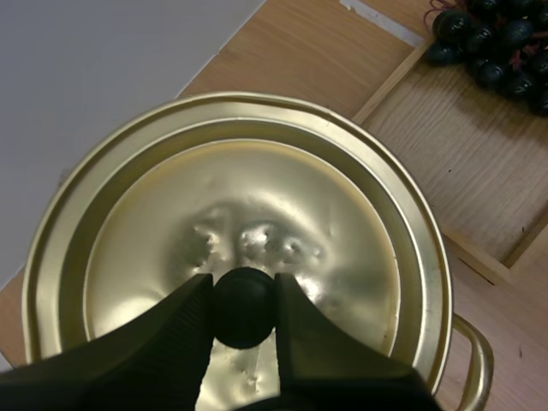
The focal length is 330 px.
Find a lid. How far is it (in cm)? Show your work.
Location: (221, 181)
Endpoints: (43, 220), (443, 249)
Apparent size = √((443 − 43)² + (249 − 220)²) = 401 px
Actual size ≈ 16.0 cm
Depth = focal length × actual size / apparent size = 330 × 16.0 / 401 = 13.2 cm
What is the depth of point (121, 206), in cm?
14.2
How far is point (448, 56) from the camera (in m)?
0.247
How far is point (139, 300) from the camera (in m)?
0.141
